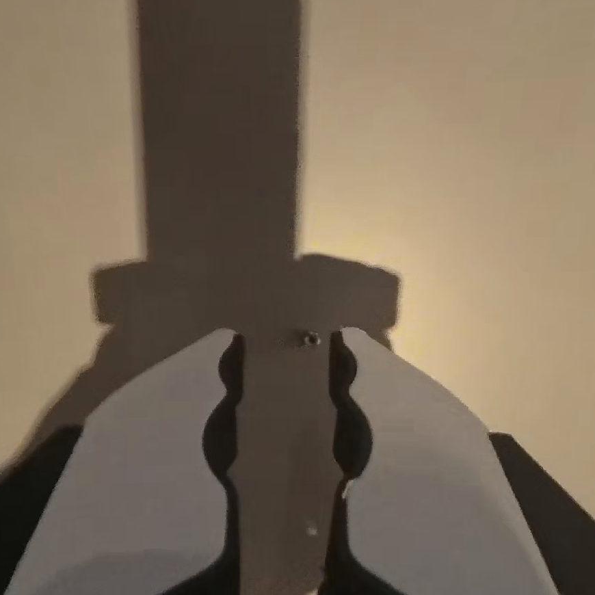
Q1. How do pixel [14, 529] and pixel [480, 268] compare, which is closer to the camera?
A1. Pixel [14, 529]

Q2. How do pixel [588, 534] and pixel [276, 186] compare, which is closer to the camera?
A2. Pixel [588, 534]

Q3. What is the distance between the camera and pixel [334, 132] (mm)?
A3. 178 mm

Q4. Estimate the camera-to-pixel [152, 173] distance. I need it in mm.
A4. 178 mm

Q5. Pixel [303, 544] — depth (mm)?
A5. 195 mm

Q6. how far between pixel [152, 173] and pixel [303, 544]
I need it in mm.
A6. 140 mm

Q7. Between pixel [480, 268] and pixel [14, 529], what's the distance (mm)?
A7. 155 mm

